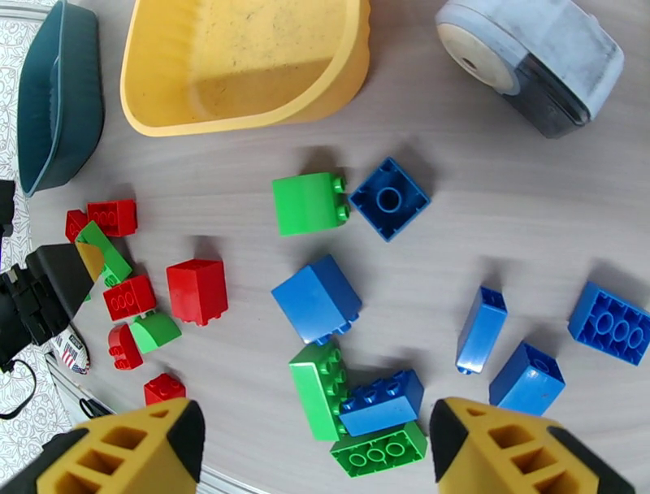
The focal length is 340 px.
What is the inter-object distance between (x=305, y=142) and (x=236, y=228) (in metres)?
0.078

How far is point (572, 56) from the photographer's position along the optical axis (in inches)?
3.57

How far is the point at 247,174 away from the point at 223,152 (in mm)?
27

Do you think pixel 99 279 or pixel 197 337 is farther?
pixel 99 279

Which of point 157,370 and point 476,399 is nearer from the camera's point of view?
point 476,399

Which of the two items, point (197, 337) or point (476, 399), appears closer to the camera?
point (476, 399)

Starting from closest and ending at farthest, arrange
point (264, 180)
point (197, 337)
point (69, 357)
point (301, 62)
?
point (301, 62), point (264, 180), point (197, 337), point (69, 357)

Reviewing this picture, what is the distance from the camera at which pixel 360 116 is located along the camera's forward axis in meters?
0.189

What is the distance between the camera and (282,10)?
0.187 metres

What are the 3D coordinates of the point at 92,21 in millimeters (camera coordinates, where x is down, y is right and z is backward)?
(-276, -276, -253)

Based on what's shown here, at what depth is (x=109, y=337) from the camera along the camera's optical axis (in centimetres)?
31.5

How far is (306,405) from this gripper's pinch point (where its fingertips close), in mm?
124

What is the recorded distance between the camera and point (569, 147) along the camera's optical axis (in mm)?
144

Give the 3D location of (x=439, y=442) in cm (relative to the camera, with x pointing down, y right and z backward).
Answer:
(5.6, 3.4, -8.4)

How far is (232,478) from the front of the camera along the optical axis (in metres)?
0.306

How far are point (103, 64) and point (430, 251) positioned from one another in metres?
0.379

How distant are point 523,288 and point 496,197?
55mm

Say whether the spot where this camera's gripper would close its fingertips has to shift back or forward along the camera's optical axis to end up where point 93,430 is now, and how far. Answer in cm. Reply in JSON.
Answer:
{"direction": "back", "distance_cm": 2.9}

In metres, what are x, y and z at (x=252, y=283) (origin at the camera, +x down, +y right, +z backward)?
(0.022, -0.050, -0.239)

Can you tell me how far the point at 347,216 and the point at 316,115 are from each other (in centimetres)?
5.9

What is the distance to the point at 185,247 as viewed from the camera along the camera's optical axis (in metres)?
0.259

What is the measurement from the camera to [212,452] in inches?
12.10

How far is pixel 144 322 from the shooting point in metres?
0.263

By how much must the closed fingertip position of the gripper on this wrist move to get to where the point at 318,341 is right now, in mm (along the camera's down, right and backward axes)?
(3, -5, -103)

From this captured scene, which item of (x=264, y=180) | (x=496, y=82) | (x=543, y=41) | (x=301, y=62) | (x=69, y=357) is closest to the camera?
(x=543, y=41)

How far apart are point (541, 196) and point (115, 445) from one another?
0.213m

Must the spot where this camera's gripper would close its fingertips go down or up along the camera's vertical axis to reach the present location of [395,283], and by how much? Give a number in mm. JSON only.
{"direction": "up", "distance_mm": 30}
